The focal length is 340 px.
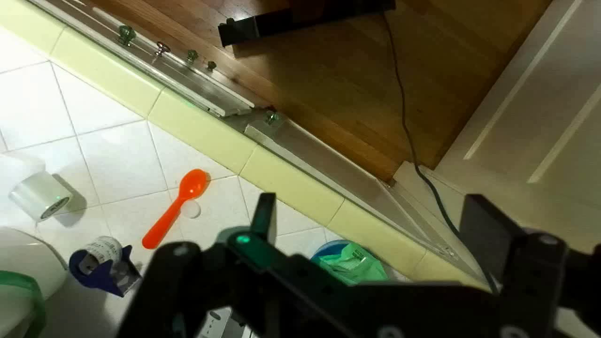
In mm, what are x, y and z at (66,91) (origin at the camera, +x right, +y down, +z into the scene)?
(-344, -114, 501)

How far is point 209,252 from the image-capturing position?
0.383ft

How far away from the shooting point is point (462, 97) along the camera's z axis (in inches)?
52.35

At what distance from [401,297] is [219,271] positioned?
2.23 inches

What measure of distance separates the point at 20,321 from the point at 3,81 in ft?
1.105

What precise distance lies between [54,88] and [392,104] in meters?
1.114

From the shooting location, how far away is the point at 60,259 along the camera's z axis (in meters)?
0.549

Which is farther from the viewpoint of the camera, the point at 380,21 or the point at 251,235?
the point at 380,21

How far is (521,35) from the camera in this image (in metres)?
1.277

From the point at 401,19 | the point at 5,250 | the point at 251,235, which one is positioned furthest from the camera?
the point at 401,19

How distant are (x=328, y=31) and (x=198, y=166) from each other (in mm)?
960

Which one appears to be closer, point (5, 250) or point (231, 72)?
point (5, 250)

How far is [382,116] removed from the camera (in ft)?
4.459

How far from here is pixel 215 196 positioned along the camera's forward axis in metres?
0.528

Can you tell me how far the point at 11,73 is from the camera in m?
0.498

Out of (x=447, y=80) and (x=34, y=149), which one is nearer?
(x=34, y=149)

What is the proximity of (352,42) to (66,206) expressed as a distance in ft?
3.562

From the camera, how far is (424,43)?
4.241 ft

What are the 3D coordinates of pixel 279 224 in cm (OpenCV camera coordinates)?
(-3.7, 8.5, 53.4)

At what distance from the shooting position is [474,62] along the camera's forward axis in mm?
1301

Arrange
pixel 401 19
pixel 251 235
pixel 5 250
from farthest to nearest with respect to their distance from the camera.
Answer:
pixel 401 19 > pixel 5 250 > pixel 251 235

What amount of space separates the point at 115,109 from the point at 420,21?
1146 mm

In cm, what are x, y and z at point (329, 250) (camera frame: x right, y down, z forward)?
(4.1, 12.3, 52.4)
